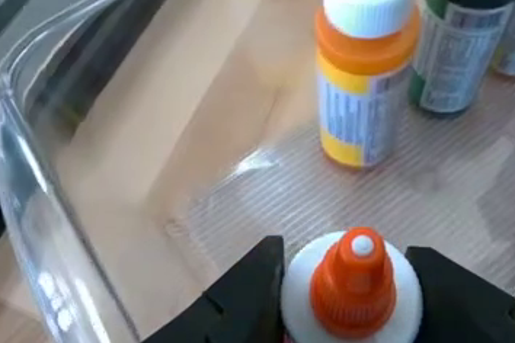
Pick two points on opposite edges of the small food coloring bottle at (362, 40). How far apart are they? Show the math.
True size ≈ 3.2 cm
Edges: (317, 40), (416, 40)
Size in the image = 416 - 317 = 99 px
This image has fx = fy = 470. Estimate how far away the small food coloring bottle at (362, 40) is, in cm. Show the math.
Depth = focal length * true size / size in the image = 470 * 3.2 / 99 = 15.2 cm
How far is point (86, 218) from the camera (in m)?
0.211
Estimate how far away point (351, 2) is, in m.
0.136
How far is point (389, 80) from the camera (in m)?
0.163
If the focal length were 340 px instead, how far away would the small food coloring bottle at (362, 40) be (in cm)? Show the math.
Depth = focal length * true size / size in the image = 340 * 3.2 / 99 = 11.0 cm
